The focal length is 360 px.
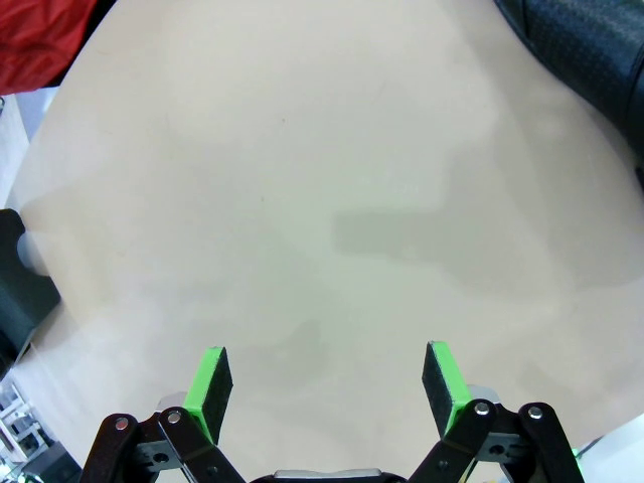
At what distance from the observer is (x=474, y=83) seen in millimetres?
201

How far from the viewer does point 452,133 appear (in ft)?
0.71

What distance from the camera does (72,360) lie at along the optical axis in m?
0.45

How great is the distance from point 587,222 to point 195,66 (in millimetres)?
313

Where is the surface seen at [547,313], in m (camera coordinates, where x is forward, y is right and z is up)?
(0.226, 0.162, -0.047)

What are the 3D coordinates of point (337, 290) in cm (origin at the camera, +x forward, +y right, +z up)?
(27.3, 1.1, -3.1)

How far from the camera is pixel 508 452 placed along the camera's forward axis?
8.3 centimetres

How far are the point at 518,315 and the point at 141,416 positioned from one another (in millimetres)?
469

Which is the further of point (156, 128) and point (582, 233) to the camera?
point (156, 128)

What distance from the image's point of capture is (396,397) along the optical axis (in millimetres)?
284

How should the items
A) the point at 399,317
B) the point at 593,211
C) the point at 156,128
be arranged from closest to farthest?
the point at 593,211 → the point at 399,317 → the point at 156,128

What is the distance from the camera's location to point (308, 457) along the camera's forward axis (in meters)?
0.34

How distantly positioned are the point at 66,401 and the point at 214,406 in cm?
63.9

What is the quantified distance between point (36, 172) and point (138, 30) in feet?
0.81

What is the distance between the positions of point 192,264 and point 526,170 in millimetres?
275

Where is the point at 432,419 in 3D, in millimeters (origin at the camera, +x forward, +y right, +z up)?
(281, 94, -146)

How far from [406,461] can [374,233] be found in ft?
0.73

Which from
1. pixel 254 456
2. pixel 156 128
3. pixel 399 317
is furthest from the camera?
pixel 254 456

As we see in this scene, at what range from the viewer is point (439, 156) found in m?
0.22

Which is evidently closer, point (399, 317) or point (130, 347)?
point (399, 317)

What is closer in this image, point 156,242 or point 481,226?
point 481,226

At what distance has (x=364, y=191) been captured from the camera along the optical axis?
245 millimetres

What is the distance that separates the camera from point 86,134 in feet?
1.03
